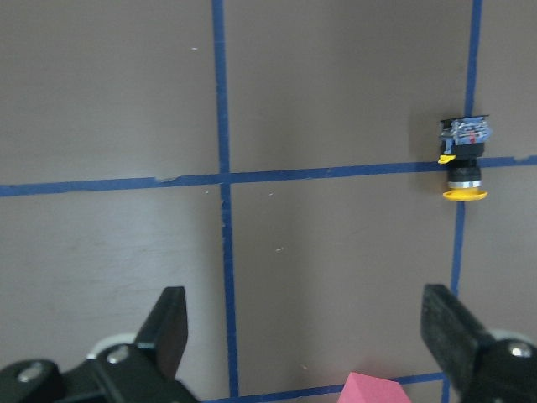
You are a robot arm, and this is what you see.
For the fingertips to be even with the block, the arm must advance 21.2 cm.
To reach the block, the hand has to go right.
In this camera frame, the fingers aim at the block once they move down.
